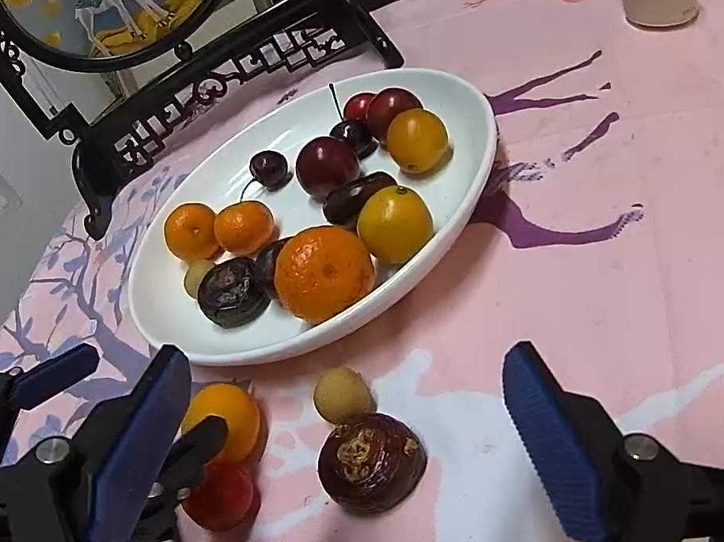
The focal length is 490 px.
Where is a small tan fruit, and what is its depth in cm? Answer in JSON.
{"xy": [342, 393], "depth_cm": 19.2}
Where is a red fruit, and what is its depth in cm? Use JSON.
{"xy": [221, 497], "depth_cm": 17.6}
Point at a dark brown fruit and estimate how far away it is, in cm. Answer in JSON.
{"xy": [371, 464], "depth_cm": 16.2}
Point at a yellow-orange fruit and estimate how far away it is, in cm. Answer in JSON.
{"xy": [232, 411], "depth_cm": 20.4}
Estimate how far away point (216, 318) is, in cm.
26.1
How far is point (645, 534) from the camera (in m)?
0.052
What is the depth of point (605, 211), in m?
0.212
